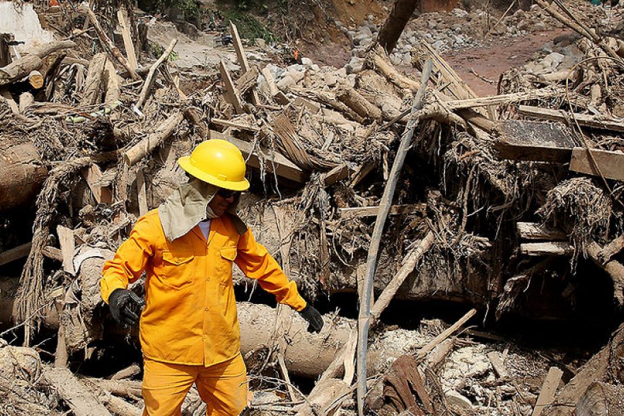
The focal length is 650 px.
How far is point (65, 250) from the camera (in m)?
5.117
